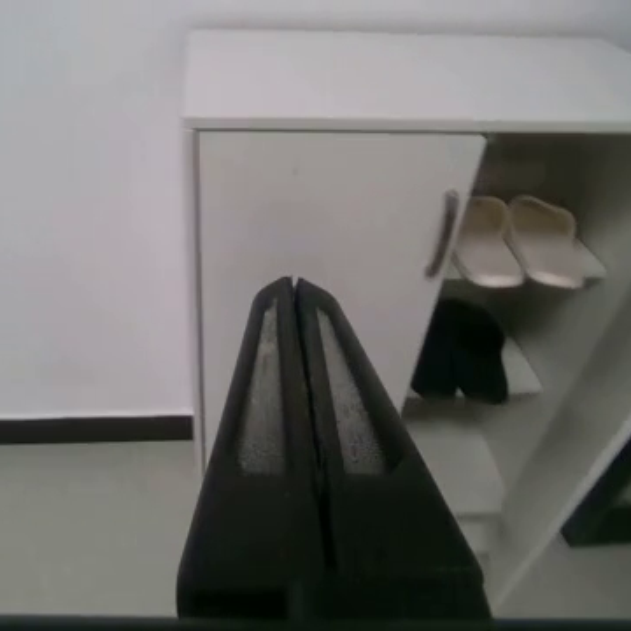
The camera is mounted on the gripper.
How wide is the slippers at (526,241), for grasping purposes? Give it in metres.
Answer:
I'd put it at 0.078 m.
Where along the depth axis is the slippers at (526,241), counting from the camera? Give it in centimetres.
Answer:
Maybe 66.8 cm.
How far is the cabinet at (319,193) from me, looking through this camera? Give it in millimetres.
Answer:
The camera is 480 mm from the cabinet at (319,193).
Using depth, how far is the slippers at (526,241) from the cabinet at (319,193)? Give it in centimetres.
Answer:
Just about 32.4 cm.
